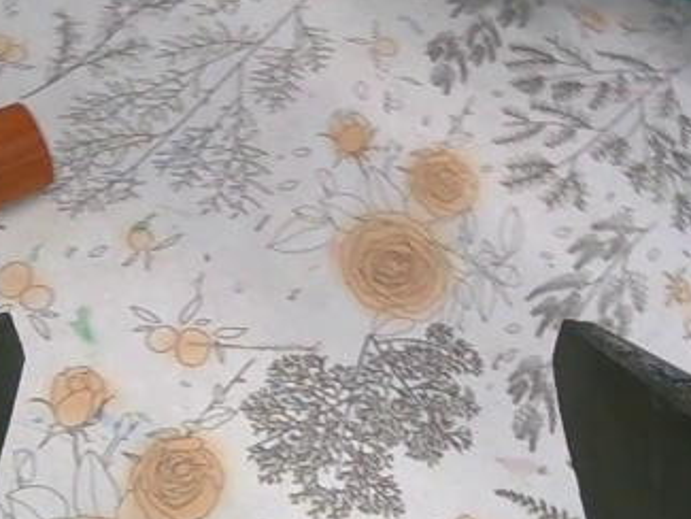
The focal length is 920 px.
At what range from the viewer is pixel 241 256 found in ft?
1.014

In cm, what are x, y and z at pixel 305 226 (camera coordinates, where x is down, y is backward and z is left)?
(-1.2, -32.1, 1.5)

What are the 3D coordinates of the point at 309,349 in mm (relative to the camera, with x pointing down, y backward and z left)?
(29, -300, 12)

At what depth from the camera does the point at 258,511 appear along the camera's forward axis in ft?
0.895

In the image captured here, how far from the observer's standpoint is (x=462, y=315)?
320 millimetres

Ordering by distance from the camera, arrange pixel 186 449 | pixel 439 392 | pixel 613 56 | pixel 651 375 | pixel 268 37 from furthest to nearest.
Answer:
pixel 613 56
pixel 268 37
pixel 439 392
pixel 186 449
pixel 651 375

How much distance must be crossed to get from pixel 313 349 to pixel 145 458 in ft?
0.211

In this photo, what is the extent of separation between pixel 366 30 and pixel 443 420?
161mm

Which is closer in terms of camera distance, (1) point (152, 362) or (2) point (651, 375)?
(2) point (651, 375)

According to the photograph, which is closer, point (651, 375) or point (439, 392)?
point (651, 375)

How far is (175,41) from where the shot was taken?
343 millimetres

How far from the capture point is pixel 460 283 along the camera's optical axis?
32.6cm

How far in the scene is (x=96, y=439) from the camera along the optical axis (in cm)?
27.0

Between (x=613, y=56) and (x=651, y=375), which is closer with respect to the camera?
(x=651, y=375)

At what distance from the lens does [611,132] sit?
375 mm

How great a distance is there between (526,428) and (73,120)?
18.8 cm

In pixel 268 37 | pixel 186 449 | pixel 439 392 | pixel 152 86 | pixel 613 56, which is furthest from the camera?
pixel 613 56

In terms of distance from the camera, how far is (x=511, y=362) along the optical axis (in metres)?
0.316

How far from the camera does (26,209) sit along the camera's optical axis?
0.976 ft

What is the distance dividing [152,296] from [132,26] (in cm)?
11.3

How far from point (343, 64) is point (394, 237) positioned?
0.077 meters

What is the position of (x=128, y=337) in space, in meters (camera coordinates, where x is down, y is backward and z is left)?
(0.024, -0.287, 0.069)

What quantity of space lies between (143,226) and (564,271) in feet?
0.500
